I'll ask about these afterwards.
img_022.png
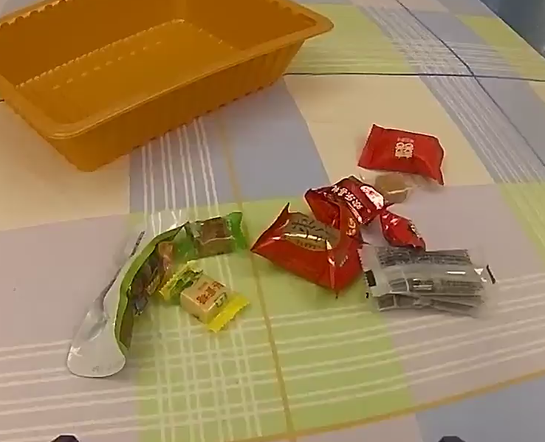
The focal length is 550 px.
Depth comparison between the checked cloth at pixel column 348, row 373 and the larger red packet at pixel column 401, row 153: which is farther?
The larger red packet

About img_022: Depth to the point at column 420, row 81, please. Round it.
Roughly 22 inches

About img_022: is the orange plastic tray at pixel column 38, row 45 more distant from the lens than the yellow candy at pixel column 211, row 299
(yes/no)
Yes

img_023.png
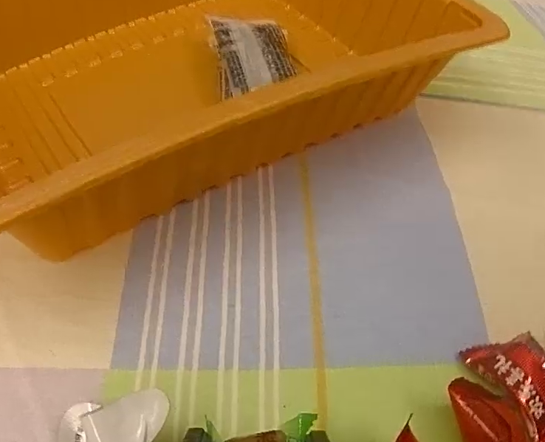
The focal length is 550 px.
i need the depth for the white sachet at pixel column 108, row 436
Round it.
Roughly 6 inches

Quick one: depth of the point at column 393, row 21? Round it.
Roughly 12 inches

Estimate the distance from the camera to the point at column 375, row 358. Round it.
Roughly 8 inches

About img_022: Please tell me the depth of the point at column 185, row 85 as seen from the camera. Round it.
Roughly 16 inches

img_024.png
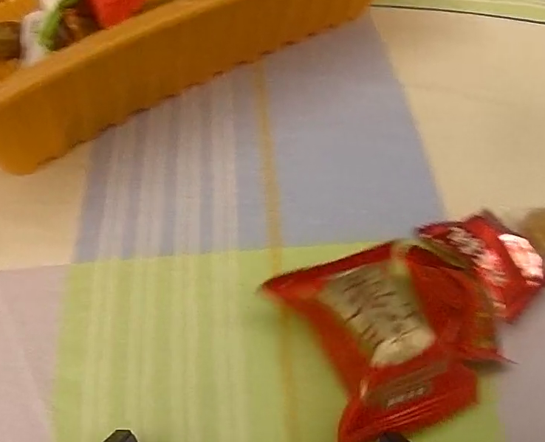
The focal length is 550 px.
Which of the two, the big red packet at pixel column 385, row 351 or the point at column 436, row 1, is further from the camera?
The point at column 436, row 1

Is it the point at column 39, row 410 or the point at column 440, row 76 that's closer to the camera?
The point at column 39, row 410

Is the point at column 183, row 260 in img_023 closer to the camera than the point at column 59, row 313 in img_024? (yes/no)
No

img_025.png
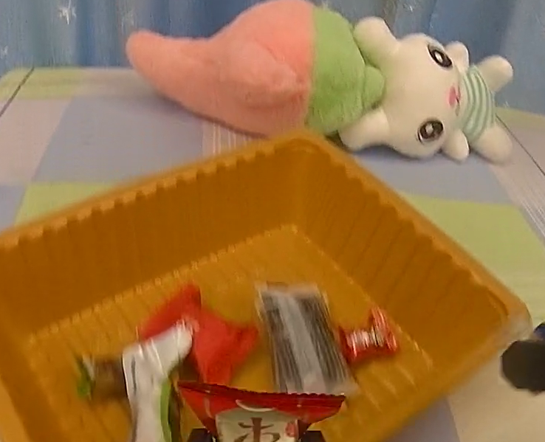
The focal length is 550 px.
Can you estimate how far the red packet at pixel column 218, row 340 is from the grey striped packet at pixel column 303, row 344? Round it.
Roughly 2 inches

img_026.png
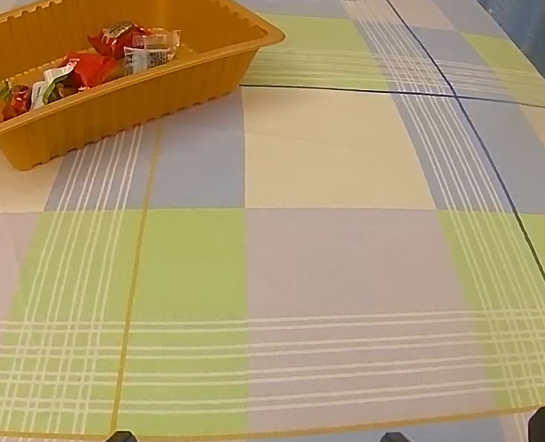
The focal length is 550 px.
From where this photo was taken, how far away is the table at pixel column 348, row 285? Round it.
Roughly 14 inches

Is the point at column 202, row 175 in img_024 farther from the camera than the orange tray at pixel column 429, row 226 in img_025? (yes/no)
No

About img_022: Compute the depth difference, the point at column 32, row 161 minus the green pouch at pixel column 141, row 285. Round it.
Roughly 4 inches

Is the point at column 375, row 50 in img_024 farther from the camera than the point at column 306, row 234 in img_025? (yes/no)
No

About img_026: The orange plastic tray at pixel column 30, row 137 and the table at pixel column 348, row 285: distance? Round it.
Roughly 10 inches

